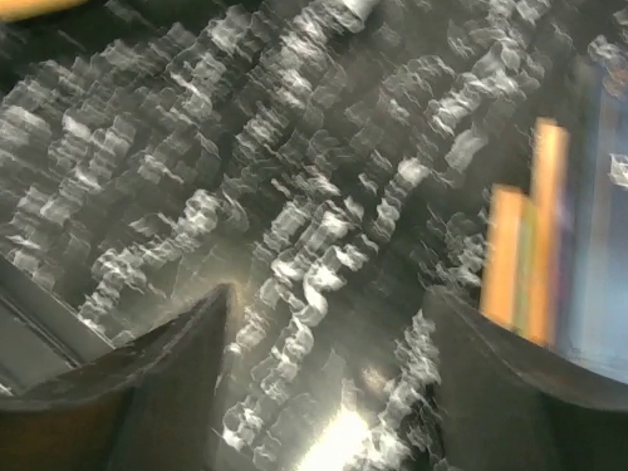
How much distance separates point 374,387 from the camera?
0.502m

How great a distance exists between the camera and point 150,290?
56.6 cm

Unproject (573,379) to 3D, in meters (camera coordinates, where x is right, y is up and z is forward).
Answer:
(0.042, -0.023, 0.078)

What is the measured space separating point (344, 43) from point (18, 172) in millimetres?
447

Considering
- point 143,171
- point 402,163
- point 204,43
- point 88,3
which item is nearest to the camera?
point 402,163

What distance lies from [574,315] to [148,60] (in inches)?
24.05

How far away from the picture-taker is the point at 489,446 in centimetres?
9.1

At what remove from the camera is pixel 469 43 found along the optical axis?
602 millimetres

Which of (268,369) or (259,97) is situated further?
(259,97)

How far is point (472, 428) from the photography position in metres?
0.102

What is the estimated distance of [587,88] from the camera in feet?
0.879

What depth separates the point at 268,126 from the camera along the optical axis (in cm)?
60.6

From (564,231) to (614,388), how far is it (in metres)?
0.207

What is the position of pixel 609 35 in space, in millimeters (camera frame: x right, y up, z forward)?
(362, 245, 579)

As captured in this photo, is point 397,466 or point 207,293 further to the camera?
point 207,293

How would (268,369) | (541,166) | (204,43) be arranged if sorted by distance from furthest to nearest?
1. (204,43)
2. (268,369)
3. (541,166)

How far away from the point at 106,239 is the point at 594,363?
530 mm

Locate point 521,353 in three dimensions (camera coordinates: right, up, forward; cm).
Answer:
(3.9, -2.2, 9.1)

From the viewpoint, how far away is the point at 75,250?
1.947 ft

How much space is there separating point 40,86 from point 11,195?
157 mm

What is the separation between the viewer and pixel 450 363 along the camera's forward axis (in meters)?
0.122

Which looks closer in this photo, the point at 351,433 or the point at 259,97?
the point at 351,433

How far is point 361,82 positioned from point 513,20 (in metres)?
0.208
